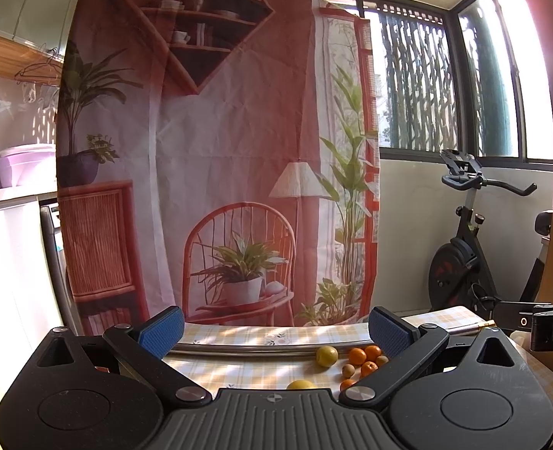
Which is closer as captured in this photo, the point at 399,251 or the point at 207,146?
the point at 207,146

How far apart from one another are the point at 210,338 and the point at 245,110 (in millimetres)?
674

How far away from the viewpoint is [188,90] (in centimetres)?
74.0

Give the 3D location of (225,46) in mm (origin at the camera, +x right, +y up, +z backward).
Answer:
(-160, 566, -770)

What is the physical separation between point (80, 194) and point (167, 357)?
0.462 m

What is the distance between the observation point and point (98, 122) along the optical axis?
2.001ft

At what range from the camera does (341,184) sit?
3.700ft

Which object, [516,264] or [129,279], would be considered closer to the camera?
[129,279]

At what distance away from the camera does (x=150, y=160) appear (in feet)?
2.337

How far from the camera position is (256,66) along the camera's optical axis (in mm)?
843

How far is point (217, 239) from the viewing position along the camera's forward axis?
858mm

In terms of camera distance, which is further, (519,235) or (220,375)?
(519,235)

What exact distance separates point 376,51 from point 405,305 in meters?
1.719

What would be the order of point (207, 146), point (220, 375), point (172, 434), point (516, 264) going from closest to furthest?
point (172, 434) < point (220, 375) < point (207, 146) < point (516, 264)

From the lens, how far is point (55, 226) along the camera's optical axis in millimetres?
1069

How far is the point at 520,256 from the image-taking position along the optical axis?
106.9 centimetres

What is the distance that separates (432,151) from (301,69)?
122.6cm

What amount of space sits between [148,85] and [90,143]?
224 mm

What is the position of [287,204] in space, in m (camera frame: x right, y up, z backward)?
(0.038, 0.070, -0.988)

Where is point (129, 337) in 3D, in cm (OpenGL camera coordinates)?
(-5.1, -3.8, -8.4)

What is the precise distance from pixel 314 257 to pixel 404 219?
0.856 metres

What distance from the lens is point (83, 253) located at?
62.8 centimetres

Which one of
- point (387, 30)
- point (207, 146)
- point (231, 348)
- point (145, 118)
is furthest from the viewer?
point (387, 30)
